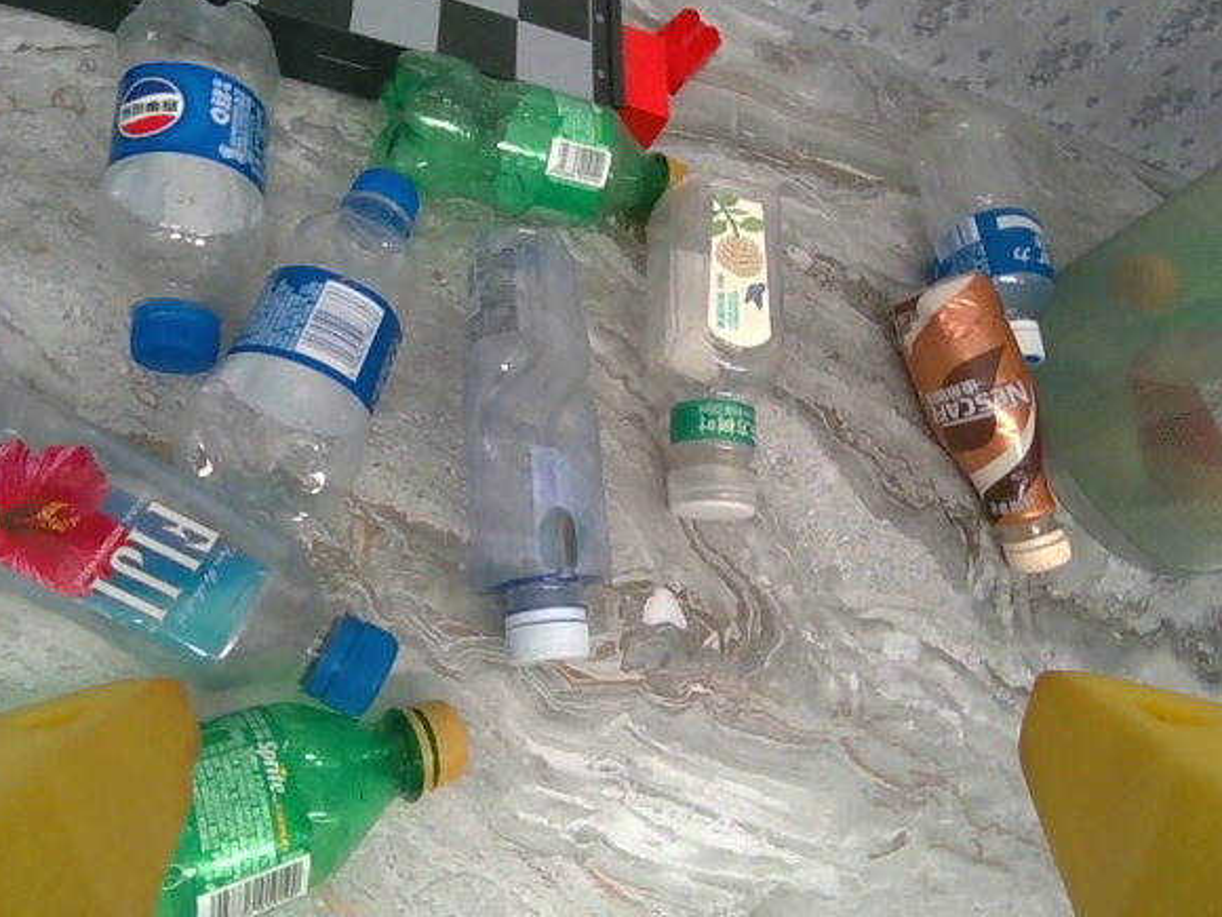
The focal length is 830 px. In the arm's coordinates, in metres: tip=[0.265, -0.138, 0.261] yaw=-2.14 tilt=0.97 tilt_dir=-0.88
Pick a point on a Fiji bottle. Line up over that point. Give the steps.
Fiji bottle: at (89, 540)
Spot straight below the gripper: (345, 779)
Error right in the image: about -0.086 m
Error up in the image: about 0.064 m
Image right, in the arm's axes = (cos(yaw), sin(yaw)) = (cos(-2.14), sin(-2.14)) = (-0.539, -0.842)
Image up, in the arm's axes = (-sin(yaw), cos(yaw)) = (0.842, -0.539)
Move = error right * image right + error up * image up = -0.086 * (-0.539, -0.842) + 0.064 * (0.842, -0.539) = (0.100, 0.038) m
Target = tip + move = (0.265, -0.138) + (0.100, 0.038) = (0.365, -0.100) m
Distance to move = sqrt(0.100^2 + 0.038^2) = 0.107 m
Lined up already (within 0.02 m)? 0.107 >= 0.02, so no
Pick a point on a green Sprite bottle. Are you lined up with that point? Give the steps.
Green Sprite bottle: at (291, 802)
Spot straight below the gripper: (345, 779)
Error right in the image: about -0.016 m
Error up in the image: about -0.007 m
Image right, in the arm's axes = (cos(yaw), sin(yaw)) = (cos(-2.14), sin(-2.14)) = (-0.539, -0.842)
Image up, in the arm's axes = (-sin(yaw), cos(yaw)) = (0.842, -0.539)
Move = error right * image right + error up * image up = -0.016 * (-0.539, -0.842) + (-0.007) * (0.842, -0.539) = (0.003, 0.017) m
Target = tip + move = (0.265, -0.138) + (0.003, 0.017) = (0.268, -0.121) m
Distance to move = sqrt(0.003^2 + 0.017^2) = 0.017 m
Lined up (within 0.02 m)? 0.017 < 0.02, so yes
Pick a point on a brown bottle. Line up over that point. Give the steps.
Brown bottle: at (974, 414)
Spot straight below the gripper: (345, 779)
Error right in the image: about 0.300 m
Error up in the image: about 0.184 m
Image right, in the arm's axes = (cos(yaw), sin(yaw)) = (cos(-2.14), sin(-2.14)) = (-0.539, -0.842)
Image up, in the arm's axes = (-sin(yaw), cos(yaw)) = (0.842, -0.539)
Move = error right * image right + error up * image up = 0.300 * (-0.539, -0.842) + 0.184 * (0.842, -0.539) = (-0.007, -0.352) m
Target = tip + move = (0.265, -0.138) + (-0.007, -0.352) = (0.258, -0.490) m
Distance to move = sqrt((-0.007)^2 + (-0.352)^2) = 0.352 m
Lined up already (within 0.02 m)? 0.352 >= 0.02, so no
